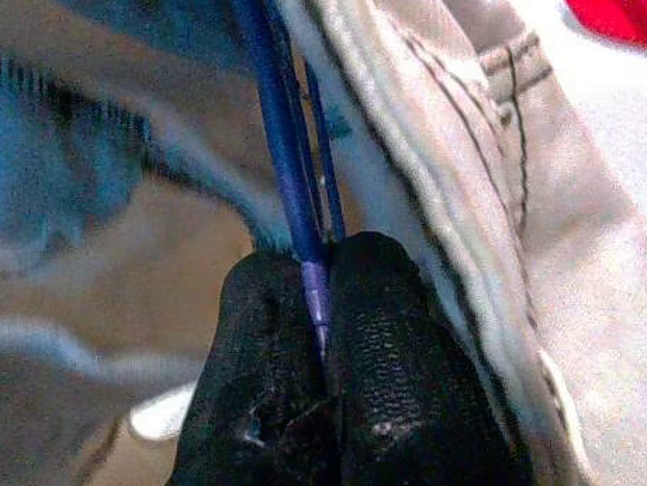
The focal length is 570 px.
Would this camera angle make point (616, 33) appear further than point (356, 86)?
Yes

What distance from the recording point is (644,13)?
0.249 metres

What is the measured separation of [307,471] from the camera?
61 mm

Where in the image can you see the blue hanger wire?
[277,110]

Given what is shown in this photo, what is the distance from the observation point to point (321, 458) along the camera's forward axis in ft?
0.207

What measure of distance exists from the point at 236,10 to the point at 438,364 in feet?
0.173

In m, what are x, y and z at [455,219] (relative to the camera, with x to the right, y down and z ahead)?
(0.016, -0.003, 0.070)

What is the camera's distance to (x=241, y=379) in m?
0.064

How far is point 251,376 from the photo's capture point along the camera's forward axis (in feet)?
0.210

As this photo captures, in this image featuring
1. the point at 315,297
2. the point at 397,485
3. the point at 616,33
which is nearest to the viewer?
the point at 397,485

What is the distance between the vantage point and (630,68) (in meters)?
0.255

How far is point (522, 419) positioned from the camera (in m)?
0.069

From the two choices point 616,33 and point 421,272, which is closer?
point 421,272

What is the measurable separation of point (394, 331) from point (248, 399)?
1.8 cm

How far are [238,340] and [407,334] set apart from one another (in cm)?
2.0

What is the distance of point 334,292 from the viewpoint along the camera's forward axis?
0.251 ft

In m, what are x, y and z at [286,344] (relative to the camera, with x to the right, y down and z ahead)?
(-0.005, 0.012, 0.069)
